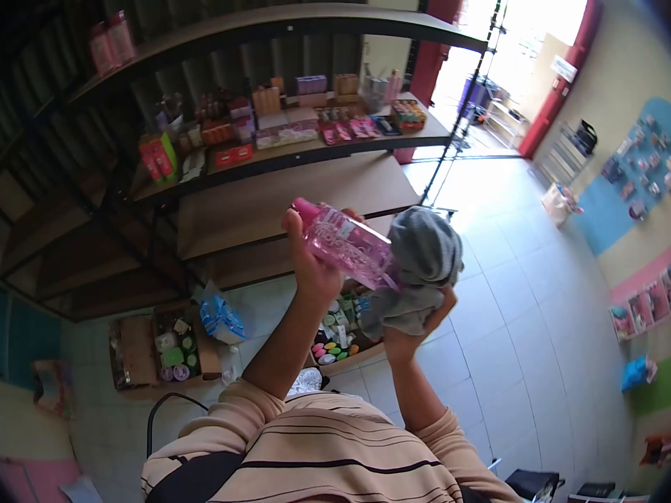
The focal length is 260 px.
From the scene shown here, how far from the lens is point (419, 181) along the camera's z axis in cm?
201.5

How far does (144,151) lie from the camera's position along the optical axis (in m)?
0.564

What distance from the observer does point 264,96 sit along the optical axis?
30.60 inches

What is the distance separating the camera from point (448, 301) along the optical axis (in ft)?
0.836

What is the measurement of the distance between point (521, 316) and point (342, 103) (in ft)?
5.432

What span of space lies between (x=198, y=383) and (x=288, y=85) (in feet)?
5.068

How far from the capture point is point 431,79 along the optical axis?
126.5 centimetres

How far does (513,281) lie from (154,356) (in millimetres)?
2248

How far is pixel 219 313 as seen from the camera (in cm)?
101.6

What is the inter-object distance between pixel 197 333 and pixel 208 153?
82.4 centimetres

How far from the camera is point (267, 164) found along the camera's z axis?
59.29 inches

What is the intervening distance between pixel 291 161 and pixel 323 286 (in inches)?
55.46

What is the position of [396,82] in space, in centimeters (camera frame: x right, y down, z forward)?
(25.1, -68.4, 86.2)

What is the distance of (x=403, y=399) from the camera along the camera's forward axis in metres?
0.322

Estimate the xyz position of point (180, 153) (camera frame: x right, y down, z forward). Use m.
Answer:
(-0.512, -0.330, 0.699)

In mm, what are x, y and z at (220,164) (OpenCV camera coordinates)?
(-350, -268, 704)

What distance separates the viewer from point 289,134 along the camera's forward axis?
74.4 cm

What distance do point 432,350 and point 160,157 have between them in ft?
4.713
